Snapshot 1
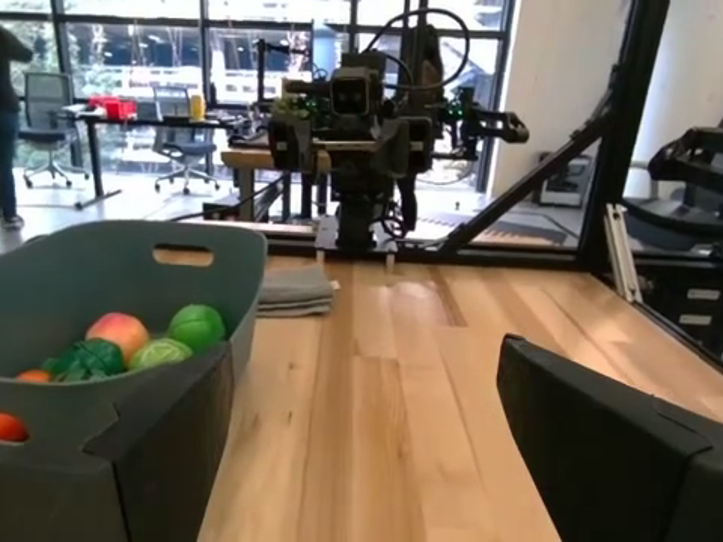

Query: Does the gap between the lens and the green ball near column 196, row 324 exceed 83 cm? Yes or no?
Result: no
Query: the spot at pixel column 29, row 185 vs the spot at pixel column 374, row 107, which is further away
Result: the spot at pixel column 29, row 185
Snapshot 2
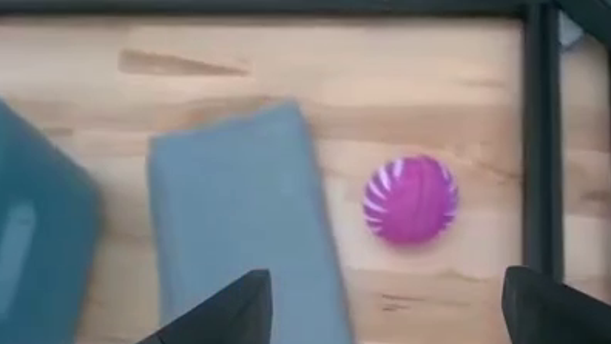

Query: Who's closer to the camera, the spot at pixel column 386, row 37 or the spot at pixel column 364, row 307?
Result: the spot at pixel column 364, row 307
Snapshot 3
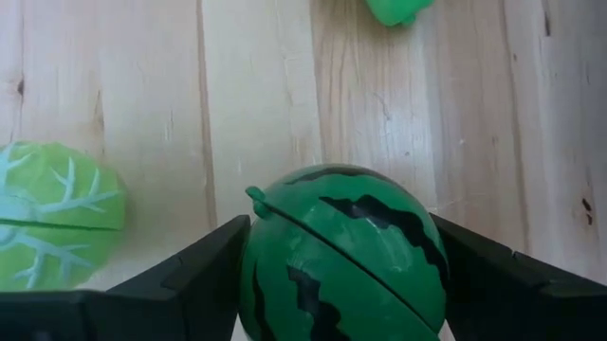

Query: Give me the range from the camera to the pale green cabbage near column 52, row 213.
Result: 8.4 cm
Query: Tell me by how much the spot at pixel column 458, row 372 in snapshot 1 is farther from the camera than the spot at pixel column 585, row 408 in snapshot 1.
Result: 39.5 cm
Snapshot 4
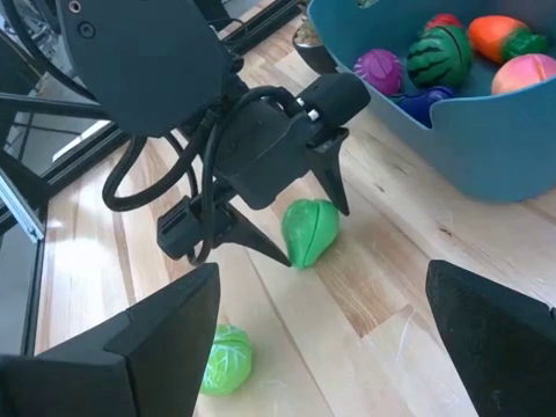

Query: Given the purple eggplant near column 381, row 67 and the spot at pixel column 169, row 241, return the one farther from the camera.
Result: the purple eggplant near column 381, row 67
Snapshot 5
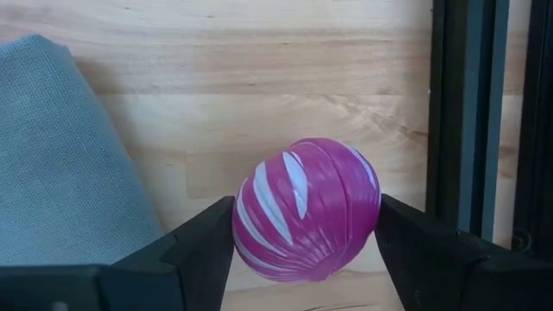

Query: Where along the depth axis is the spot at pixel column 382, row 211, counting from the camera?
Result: 9.5 cm
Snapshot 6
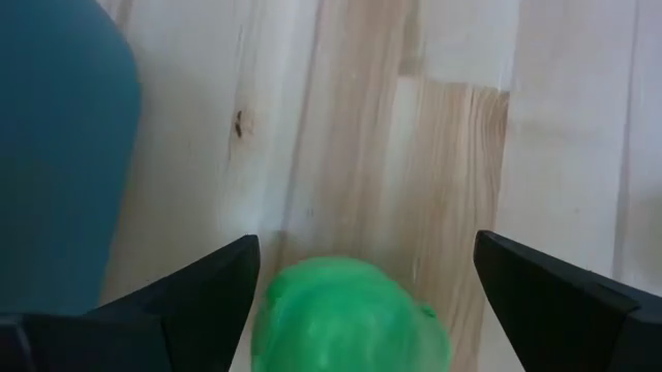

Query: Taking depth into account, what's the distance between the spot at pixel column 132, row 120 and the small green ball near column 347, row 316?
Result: 11.4 cm
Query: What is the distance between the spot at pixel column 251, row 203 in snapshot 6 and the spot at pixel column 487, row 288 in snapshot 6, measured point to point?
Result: 8.7 cm
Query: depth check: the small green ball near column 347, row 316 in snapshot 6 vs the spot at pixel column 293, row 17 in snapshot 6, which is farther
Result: the spot at pixel column 293, row 17 in snapshot 6
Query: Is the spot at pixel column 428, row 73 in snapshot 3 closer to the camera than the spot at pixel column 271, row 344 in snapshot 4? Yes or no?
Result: yes
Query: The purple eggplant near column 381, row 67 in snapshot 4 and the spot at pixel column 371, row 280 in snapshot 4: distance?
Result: 21.6 cm
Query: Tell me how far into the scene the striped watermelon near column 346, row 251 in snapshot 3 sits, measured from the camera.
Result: 6.6 cm
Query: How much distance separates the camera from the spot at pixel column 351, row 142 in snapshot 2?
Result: 33.9 cm
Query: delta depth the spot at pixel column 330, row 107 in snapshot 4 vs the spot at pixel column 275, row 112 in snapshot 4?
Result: 4.0 cm
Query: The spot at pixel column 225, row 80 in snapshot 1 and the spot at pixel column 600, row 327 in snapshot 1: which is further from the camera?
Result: the spot at pixel column 225, row 80 in snapshot 1
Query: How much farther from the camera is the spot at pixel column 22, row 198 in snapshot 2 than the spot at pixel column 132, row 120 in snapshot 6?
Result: 12.9 cm
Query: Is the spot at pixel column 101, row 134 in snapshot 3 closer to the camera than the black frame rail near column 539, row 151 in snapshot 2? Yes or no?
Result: yes
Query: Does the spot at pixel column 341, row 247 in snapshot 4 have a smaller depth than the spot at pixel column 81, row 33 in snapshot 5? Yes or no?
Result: no
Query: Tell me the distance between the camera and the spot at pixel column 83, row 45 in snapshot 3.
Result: 12.3 cm
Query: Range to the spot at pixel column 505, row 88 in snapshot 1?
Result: 379.1 cm
